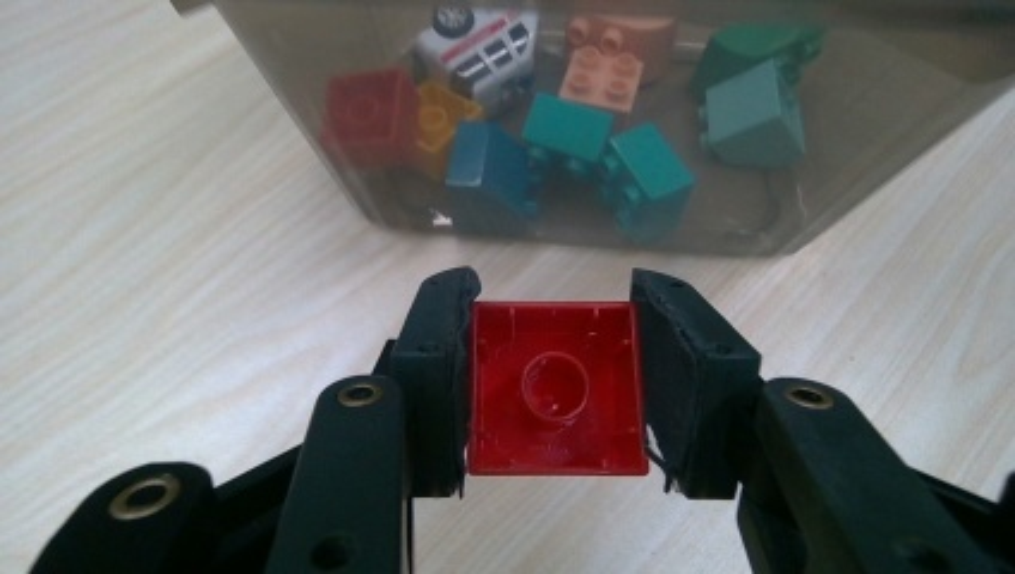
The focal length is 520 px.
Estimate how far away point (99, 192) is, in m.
0.238
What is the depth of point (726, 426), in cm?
7.8
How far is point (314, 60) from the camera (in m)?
0.135
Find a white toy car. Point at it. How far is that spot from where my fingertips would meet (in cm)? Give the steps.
Where the fingertips would meet: at (551, 321), depth ~ 11.4 cm
White toy car: at (477, 44), depth ~ 12.1 cm
Forward = object depth - fingertip depth = 12.1 - 11.4 = 0.7 cm
Right of the fingertips ~ -1.7 cm
Down from the fingertips ~ -6.4 cm
Straight-line distance = sqrt(forward**2 + right**2 + down**2) = sqrt(0.7**2 + (-1.7)**2 + (-6.4)**2) = 6.7 cm
